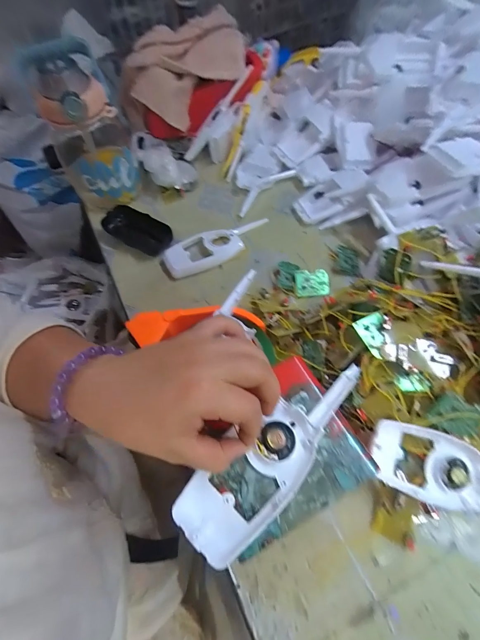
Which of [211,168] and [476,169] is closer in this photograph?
[476,169]

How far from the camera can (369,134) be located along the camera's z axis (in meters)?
0.46

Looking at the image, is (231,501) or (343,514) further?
(343,514)

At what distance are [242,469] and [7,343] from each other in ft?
0.74

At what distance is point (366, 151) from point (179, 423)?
1.528 feet

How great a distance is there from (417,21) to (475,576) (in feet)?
2.34

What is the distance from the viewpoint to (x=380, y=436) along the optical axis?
0.28 meters

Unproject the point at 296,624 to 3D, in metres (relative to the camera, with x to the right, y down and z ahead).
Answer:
(0.046, 0.249, 0.260)

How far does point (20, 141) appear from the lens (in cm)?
61.3

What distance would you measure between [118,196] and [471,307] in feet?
1.62

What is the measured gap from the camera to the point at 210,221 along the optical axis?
51.2 cm

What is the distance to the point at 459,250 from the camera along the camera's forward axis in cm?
35.0

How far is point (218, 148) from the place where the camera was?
533 mm

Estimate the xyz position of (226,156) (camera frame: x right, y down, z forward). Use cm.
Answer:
(-2.3, -28.0, 54.4)

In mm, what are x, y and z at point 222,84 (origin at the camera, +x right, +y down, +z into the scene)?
(-28, -380, 513)

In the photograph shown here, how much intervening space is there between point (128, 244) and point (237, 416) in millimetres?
374

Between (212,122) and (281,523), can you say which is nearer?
(281,523)

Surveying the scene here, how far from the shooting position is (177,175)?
1.659ft

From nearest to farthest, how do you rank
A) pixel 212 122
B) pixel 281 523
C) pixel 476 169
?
pixel 281 523 → pixel 476 169 → pixel 212 122

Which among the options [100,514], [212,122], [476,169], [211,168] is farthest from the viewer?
[211,168]

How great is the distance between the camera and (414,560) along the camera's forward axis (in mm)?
278

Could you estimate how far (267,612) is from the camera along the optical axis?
0.867 feet

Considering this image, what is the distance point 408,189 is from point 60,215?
0.68 meters
